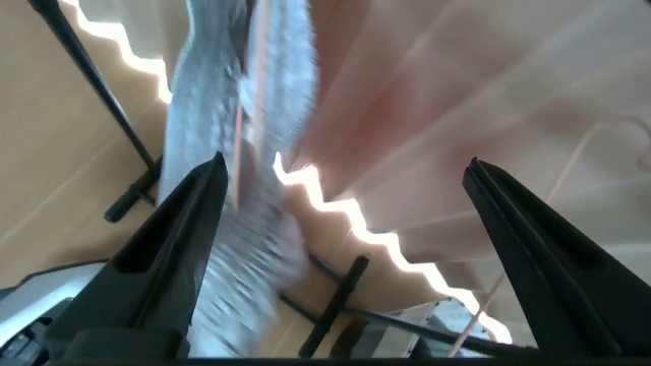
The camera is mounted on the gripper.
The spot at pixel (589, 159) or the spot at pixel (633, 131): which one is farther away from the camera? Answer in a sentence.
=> From the camera's viewpoint, the farther of the spot at pixel (589, 159) and the spot at pixel (633, 131) is the spot at pixel (589, 159).
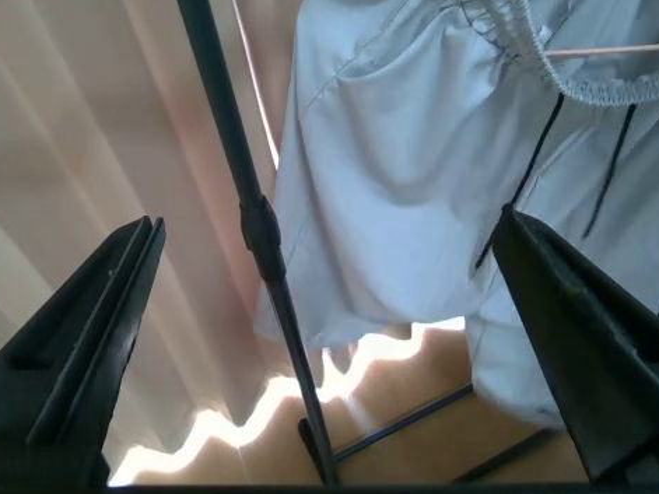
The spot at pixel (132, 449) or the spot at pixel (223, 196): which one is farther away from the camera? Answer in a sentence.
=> From the camera's viewpoint, the farther of the spot at pixel (132, 449) and the spot at pixel (223, 196) is the spot at pixel (132, 449).
